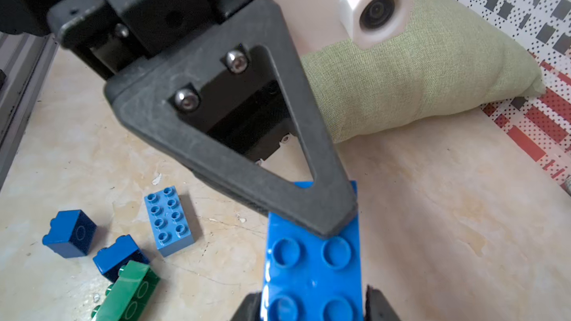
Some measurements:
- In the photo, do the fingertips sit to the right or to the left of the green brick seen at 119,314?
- Right
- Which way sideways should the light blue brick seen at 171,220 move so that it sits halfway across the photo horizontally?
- Right
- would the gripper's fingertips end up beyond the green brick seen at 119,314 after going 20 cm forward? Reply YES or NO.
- YES
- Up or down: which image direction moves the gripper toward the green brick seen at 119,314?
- Down
